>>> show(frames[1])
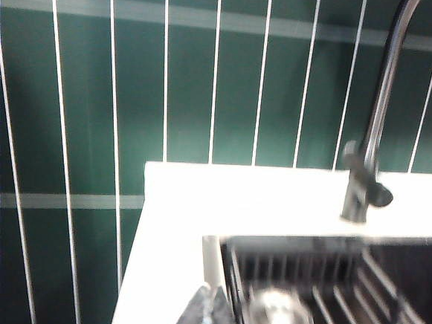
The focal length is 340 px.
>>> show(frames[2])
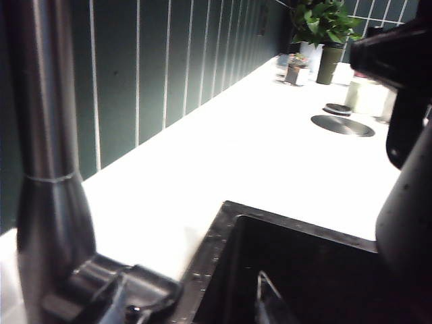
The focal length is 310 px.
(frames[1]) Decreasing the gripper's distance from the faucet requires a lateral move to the right.
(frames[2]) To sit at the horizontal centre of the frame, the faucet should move right.
